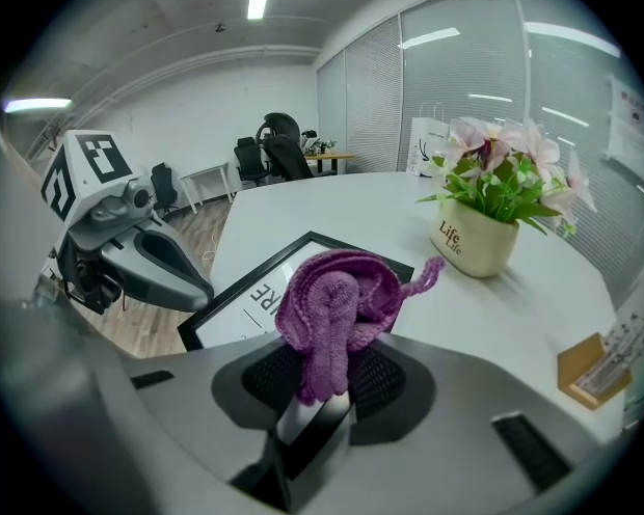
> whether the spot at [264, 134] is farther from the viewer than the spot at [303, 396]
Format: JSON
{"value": true}
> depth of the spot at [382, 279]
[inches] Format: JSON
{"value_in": 3.3}
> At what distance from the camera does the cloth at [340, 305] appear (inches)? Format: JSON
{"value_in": 3.2}
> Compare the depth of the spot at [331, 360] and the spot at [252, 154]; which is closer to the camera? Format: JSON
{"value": "spot at [331, 360]"}
